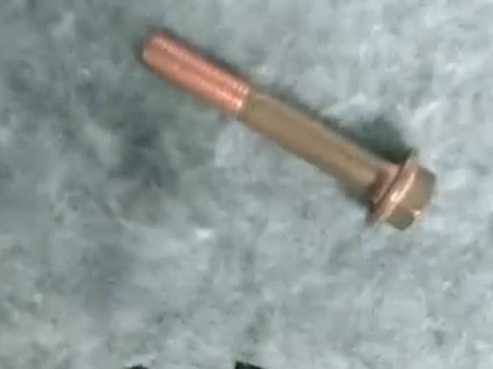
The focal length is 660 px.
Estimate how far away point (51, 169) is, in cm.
16.4
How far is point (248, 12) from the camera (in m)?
0.15
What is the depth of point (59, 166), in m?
0.16
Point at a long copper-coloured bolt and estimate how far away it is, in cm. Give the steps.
Location: (288, 130)
Endpoints: (159, 30), (425, 207)
Span in the image = sqrt((425 - 159)^2 + (207 - 30)^2) = 320 px
Actual span: about 7.5 cm
Depth = focal length * actual span / span in the image = 660 * 7.5 / 320 = 15.5 cm
